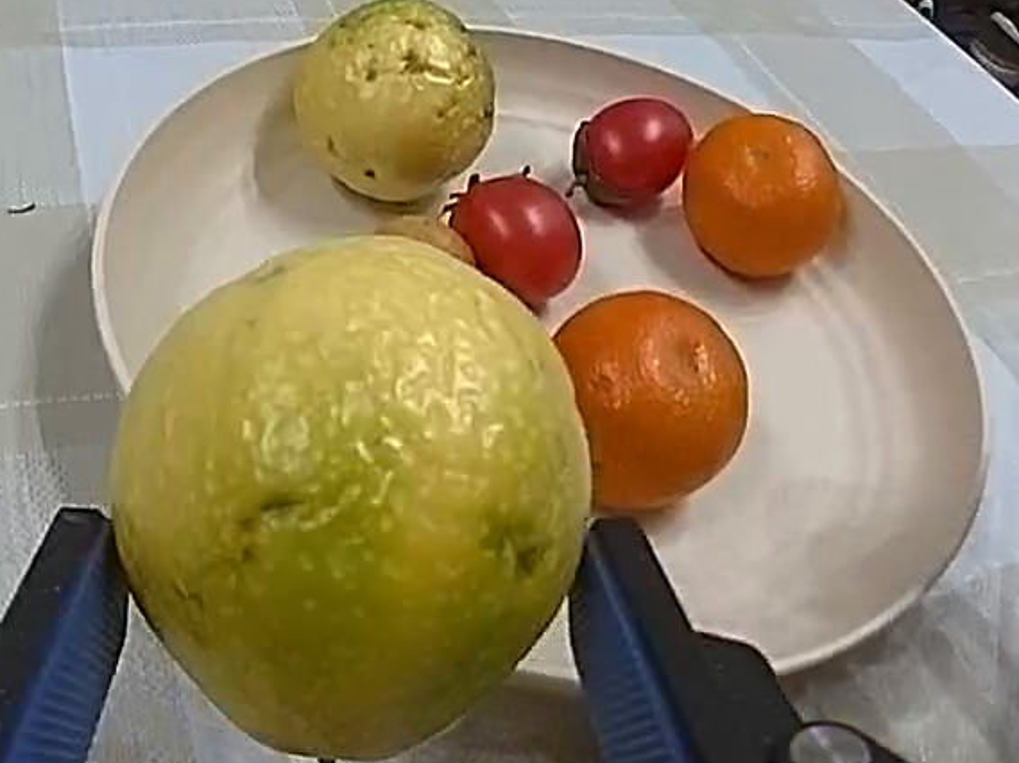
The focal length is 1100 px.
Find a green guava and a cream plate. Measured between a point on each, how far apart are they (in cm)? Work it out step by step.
Green guava: pixel (350, 489), depth ≈ 9.7 cm
Cream plate: pixel (846, 498), depth ≈ 21.8 cm
Difference across the image ≈ 11.3 cm
Depth difference = 21.8 − 9.7 = 12.1 cm
Distance = √(difference across the image² + depth difference²) = √(11.3² + 12.1²) = 16.6 cm
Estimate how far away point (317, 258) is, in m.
0.12
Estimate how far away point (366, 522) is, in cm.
9.7
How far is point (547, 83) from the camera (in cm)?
30.5
